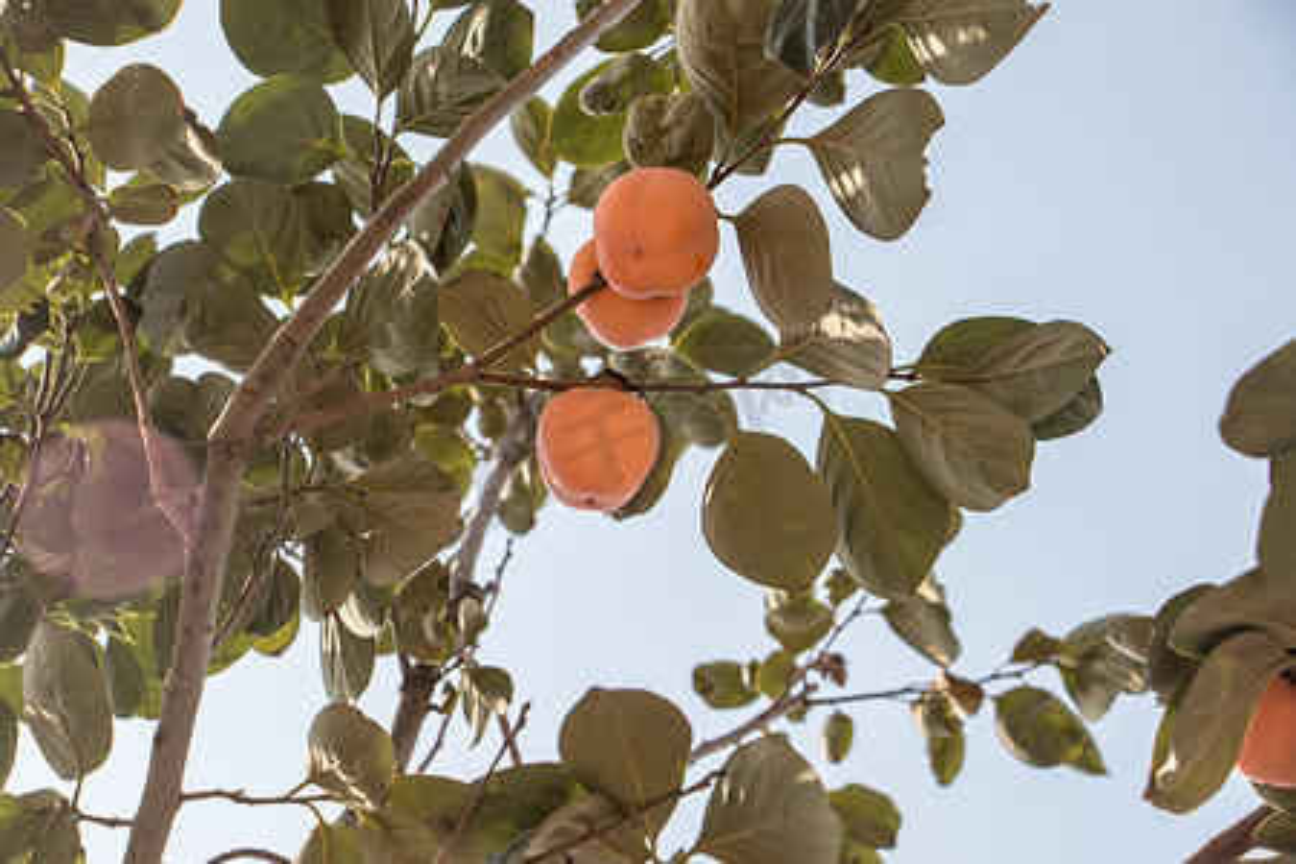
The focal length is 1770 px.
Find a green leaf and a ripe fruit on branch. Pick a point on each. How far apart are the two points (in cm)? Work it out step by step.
Green leaf: at (879, 508), depth ≈ 97.5 cm
Ripe fruit on branch: at (655, 231), depth ≈ 86.7 cm
Difference across the image ≈ 18.7 cm
Depth difference = 97.5 - 86.7 = 10.8 cm
Total distance = sqrt(difference across the image^2 + depth difference^2) = sqrt(18.7^2 + 10.8^2) = 21.6 cm
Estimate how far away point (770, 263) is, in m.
0.894
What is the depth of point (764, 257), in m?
0.897
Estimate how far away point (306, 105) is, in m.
1.069
